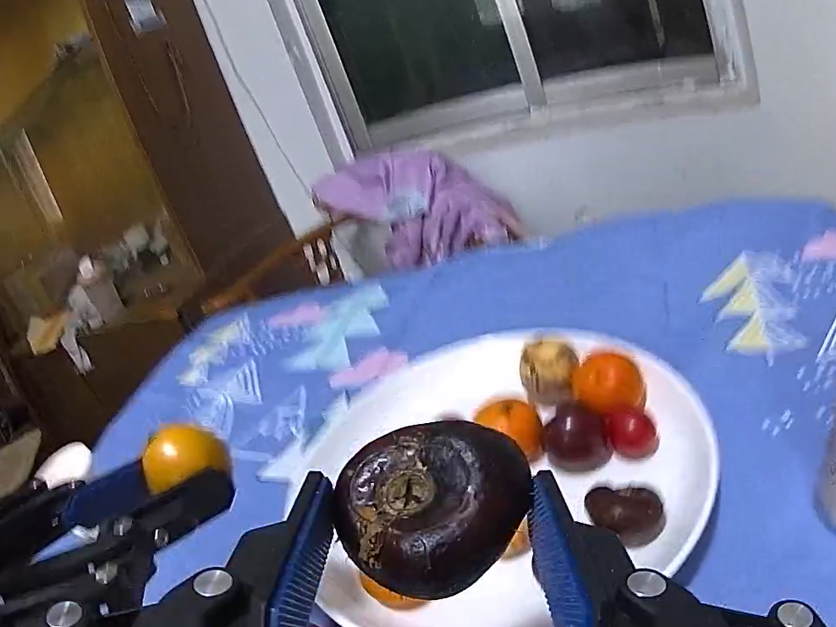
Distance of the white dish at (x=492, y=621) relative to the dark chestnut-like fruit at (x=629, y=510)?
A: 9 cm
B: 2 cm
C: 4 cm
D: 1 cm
A
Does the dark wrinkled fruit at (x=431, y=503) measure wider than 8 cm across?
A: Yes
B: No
B
